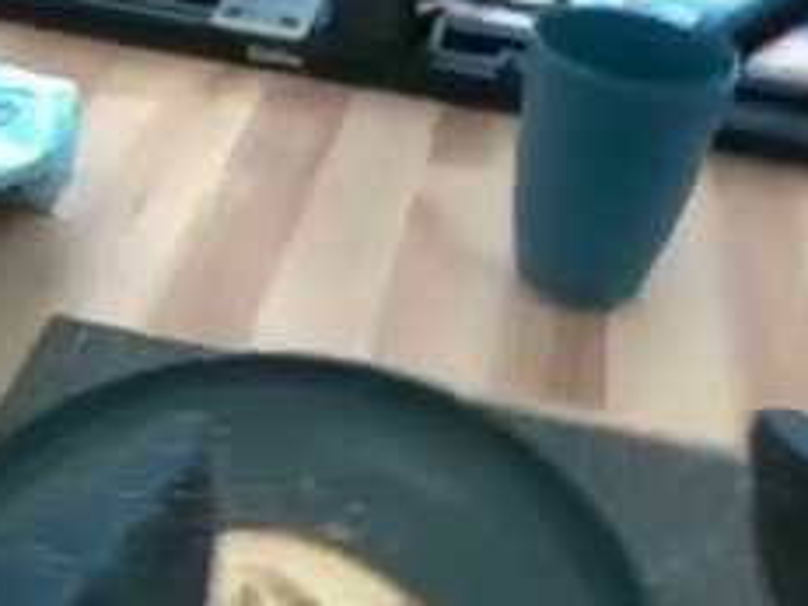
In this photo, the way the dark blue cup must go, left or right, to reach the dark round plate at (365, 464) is left.
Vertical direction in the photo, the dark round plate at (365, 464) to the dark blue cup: up.
